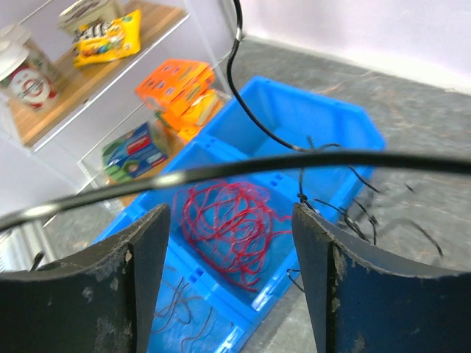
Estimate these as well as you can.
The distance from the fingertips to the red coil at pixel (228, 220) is thirty-four centimetres.
